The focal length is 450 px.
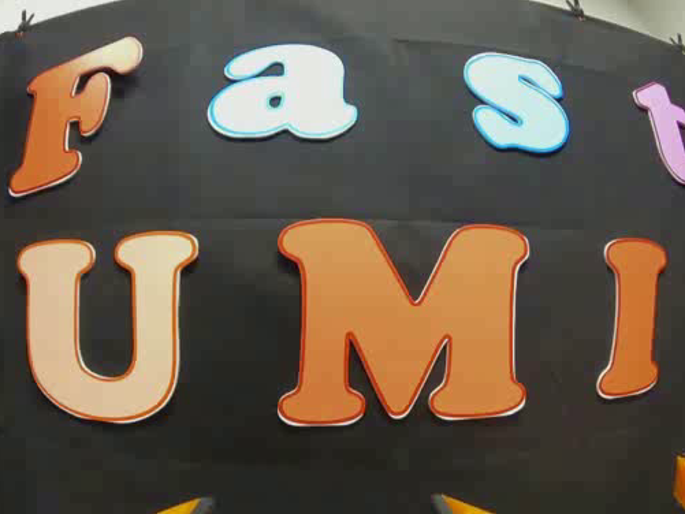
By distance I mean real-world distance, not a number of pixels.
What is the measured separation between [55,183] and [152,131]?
201 millimetres

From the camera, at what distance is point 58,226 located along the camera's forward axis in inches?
24.30

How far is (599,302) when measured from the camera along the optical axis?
0.656 meters

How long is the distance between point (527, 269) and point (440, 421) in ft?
0.986

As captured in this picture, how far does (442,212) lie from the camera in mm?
660

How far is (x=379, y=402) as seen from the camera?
59.8cm

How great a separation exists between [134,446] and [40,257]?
15.04 inches

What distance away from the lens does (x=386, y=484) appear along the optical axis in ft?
1.882

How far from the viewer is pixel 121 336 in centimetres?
58.4

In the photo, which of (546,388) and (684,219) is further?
(684,219)

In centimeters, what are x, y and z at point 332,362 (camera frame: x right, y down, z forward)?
(-1.3, 16.9, 60.0)

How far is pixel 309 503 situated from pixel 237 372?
10.09 inches

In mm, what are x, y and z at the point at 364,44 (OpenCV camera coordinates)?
(44, -448, 720)

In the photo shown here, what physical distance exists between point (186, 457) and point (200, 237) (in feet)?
1.233

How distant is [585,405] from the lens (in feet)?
2.039

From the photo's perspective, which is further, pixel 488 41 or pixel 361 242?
pixel 488 41

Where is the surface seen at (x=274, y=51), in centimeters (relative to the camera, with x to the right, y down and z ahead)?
(-11.6, -42.8, 70.7)

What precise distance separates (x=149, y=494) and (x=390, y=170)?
0.689 metres

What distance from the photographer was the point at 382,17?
0.741 meters

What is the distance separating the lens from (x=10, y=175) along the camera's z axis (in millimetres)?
638
